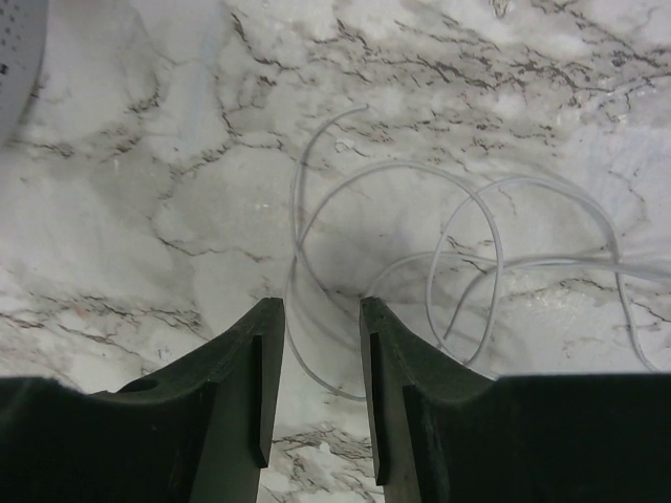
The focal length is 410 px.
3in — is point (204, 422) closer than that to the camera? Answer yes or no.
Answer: yes
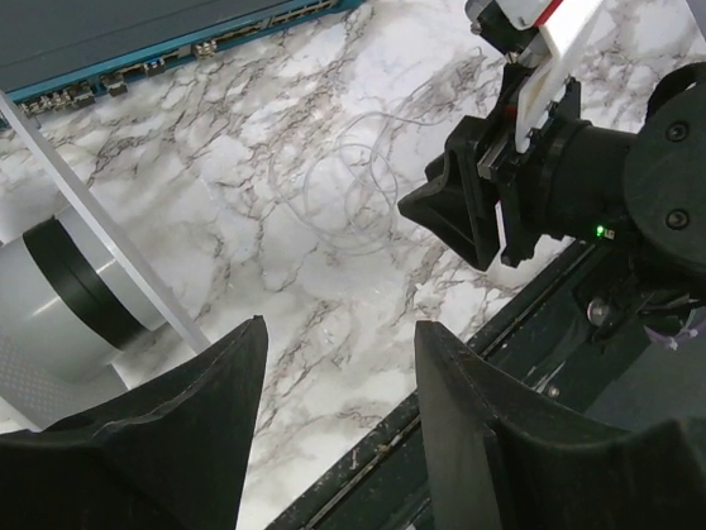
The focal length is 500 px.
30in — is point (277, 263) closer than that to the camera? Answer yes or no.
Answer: yes
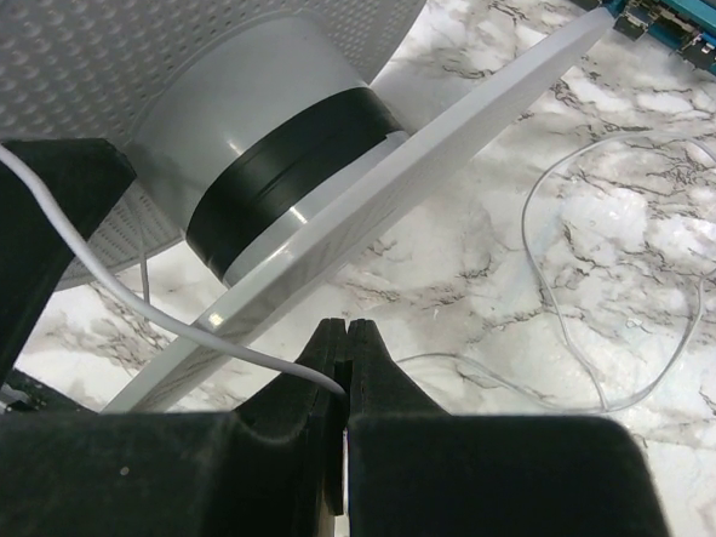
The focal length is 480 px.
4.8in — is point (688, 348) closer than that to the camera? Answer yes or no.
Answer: no
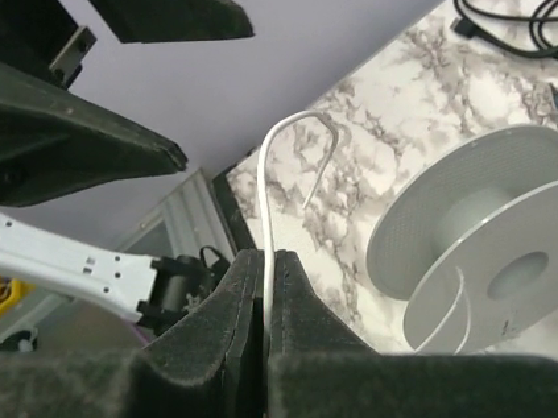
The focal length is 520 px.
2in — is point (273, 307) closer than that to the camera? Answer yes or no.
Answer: no
